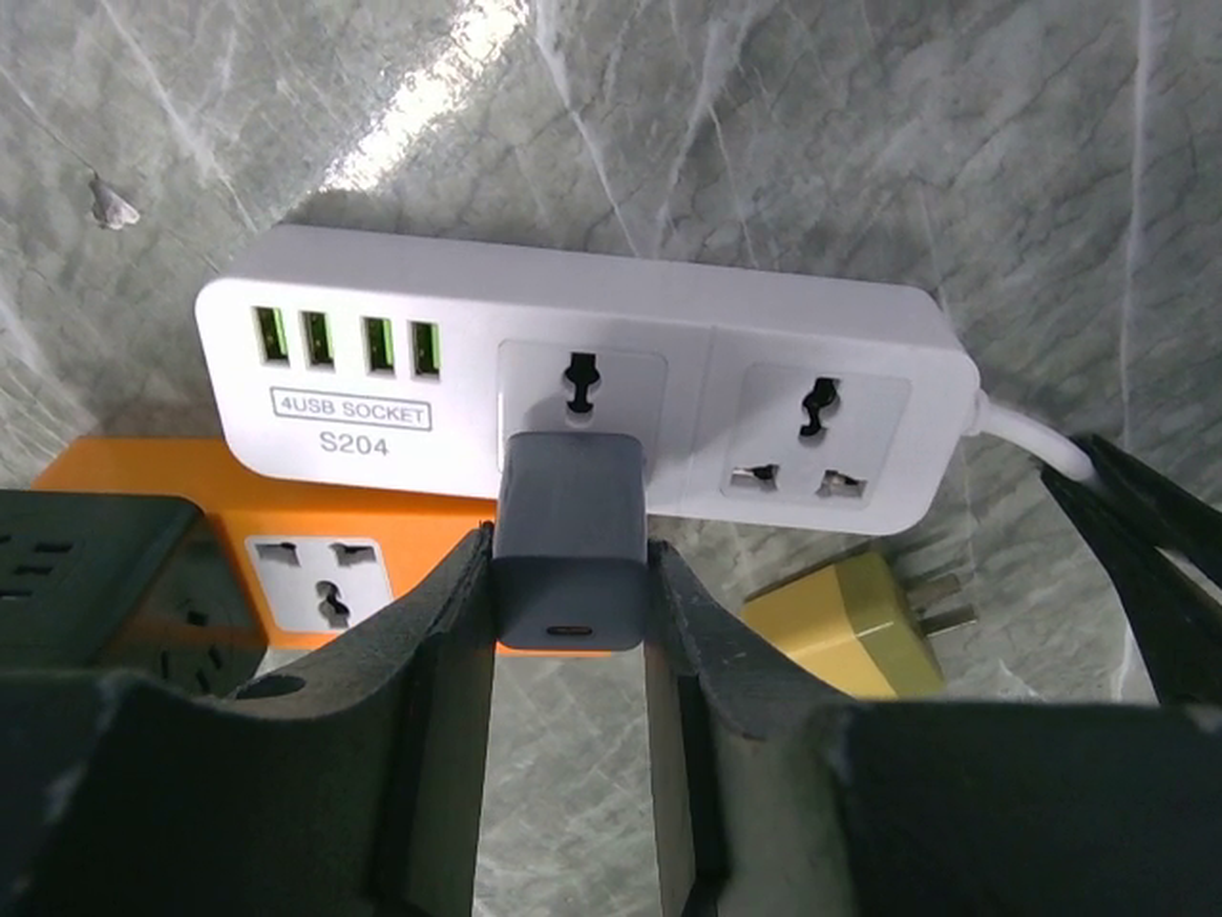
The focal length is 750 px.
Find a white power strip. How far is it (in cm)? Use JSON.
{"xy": [669, 363], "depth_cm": 14.9}
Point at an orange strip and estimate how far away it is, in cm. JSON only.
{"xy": [325, 545], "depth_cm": 18.1}
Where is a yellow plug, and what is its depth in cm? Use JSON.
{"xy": [860, 621], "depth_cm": 19.7}
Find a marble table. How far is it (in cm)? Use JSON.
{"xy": [802, 115], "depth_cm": 15.0}
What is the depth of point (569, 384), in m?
0.154
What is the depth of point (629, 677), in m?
0.252
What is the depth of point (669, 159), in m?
0.156
